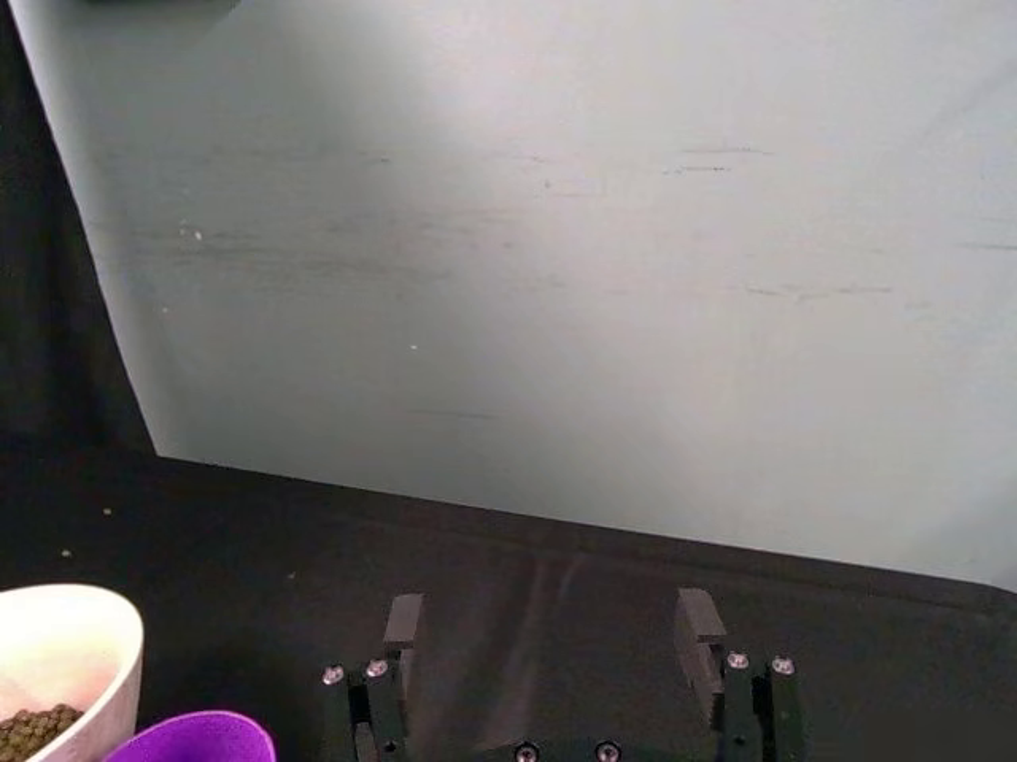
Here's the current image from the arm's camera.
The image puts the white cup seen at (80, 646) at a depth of 30.6 centimeters.
